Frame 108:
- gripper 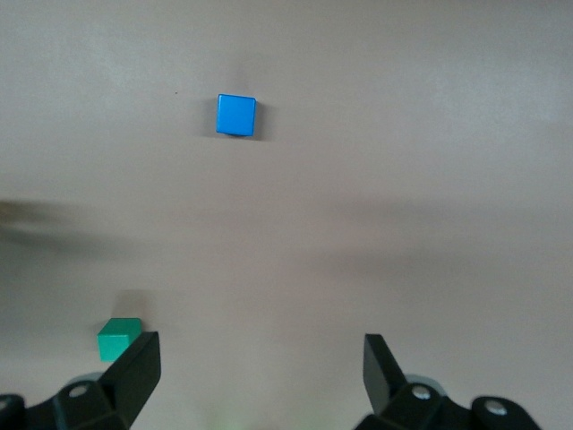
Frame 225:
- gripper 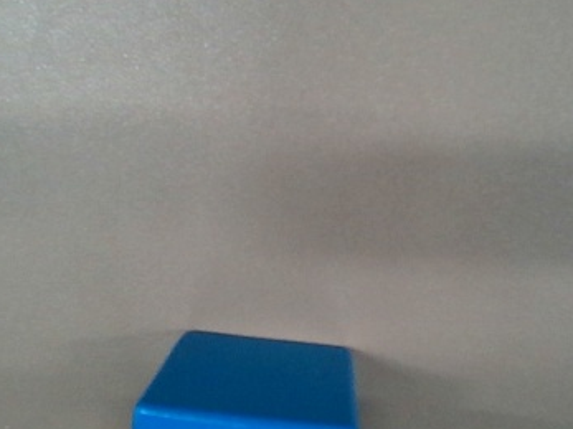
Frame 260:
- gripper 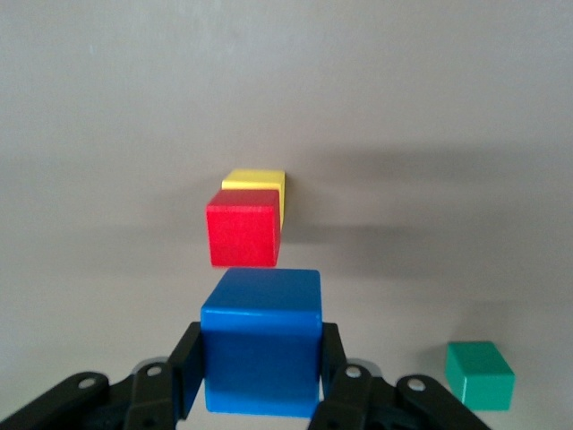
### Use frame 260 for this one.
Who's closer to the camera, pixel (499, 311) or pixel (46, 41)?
pixel (46, 41)

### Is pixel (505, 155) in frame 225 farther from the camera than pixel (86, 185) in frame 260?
No.

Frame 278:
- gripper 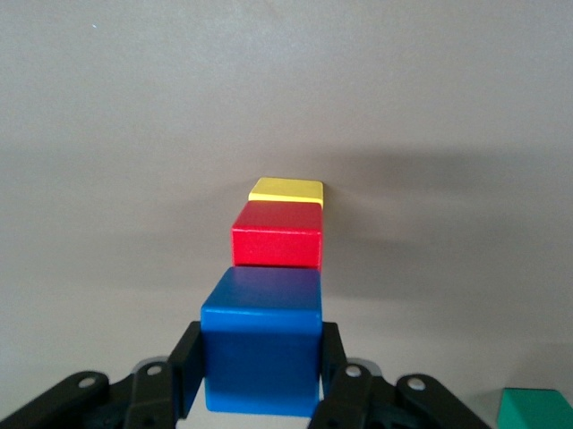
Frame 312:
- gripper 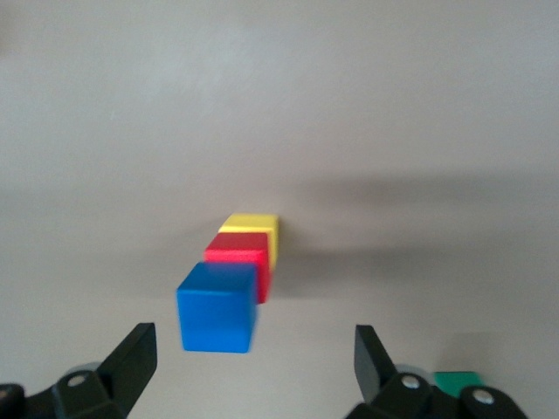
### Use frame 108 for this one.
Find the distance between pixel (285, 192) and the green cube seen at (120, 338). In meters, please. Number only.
0.340

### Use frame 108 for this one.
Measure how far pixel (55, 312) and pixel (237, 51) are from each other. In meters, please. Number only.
0.506

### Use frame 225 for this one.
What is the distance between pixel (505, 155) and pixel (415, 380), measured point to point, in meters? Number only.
0.065

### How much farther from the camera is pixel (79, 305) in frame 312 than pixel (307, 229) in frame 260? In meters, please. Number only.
0.062

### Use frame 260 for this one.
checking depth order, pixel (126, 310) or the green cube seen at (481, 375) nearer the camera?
green cube seen at (481, 375)

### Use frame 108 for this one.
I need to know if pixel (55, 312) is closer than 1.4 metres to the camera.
Yes.

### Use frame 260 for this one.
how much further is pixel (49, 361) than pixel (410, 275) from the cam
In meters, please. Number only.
0.065

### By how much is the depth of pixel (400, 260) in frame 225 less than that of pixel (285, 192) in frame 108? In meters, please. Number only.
0.368

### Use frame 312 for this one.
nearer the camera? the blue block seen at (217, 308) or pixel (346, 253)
blue block seen at (217, 308)

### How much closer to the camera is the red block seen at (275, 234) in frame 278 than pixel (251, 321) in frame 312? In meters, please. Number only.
0.054

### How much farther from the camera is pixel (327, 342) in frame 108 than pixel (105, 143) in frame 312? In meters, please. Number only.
0.260

